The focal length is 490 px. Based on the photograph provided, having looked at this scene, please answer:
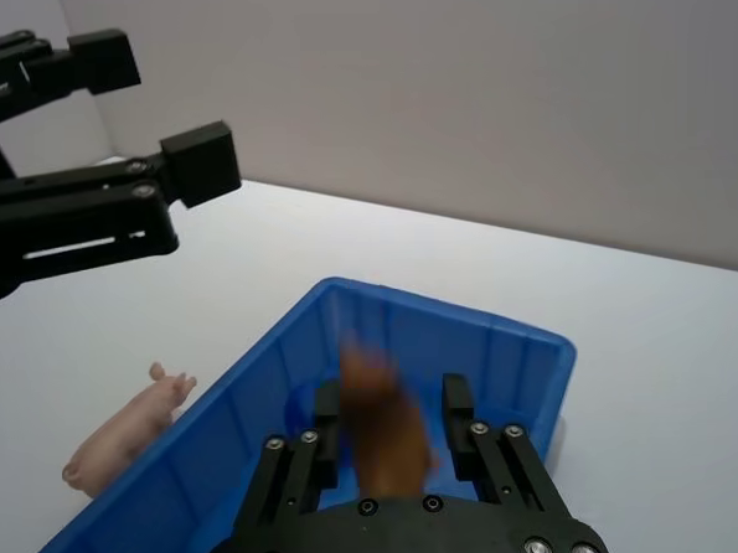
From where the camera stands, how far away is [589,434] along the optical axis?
0.324 metres

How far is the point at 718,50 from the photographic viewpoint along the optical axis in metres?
0.385

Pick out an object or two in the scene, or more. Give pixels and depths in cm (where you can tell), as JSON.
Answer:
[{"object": "blurry brown lion", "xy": [382, 440]}, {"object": "pink pig", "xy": [123, 425], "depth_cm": 29.4}, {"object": "blue box", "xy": [517, 340], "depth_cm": 30.1}]

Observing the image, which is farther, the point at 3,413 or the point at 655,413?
the point at 3,413

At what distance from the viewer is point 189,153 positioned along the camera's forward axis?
0.129 m

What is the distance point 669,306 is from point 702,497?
0.579ft

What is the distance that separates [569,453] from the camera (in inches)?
12.35

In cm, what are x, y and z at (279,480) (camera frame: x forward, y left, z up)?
(14.0, 2.5, -5.8)

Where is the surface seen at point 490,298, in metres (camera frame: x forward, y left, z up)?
(0.445, -0.111, -0.020)

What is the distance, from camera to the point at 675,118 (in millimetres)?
425

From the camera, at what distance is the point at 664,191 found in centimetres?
46.2

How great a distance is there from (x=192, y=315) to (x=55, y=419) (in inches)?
5.28

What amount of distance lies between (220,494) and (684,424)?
0.306m

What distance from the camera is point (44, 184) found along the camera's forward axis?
117 millimetres

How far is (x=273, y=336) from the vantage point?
31.6 centimetres

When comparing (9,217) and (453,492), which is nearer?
(9,217)

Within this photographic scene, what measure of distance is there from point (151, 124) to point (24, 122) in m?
0.166

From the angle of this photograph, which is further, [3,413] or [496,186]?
[496,186]
